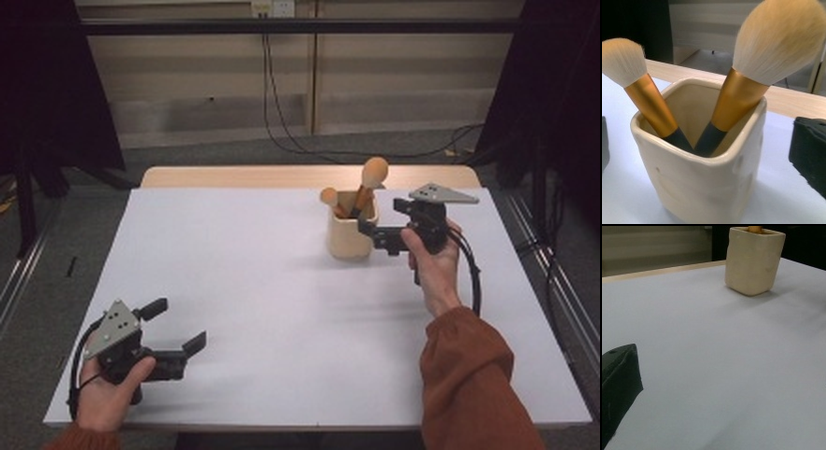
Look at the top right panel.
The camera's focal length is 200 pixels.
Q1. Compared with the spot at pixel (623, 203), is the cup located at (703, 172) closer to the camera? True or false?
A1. true

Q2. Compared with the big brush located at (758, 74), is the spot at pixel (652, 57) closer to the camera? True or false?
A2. false

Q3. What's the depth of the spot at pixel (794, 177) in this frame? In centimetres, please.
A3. Maybe 22.5 centimetres.

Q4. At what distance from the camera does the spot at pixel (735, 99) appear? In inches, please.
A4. Roughly 5.6 inches.

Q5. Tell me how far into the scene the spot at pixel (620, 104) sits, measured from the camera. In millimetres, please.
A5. That's 345 millimetres.

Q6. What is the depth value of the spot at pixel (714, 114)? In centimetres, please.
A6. The camera is 15.3 centimetres from the spot at pixel (714, 114).

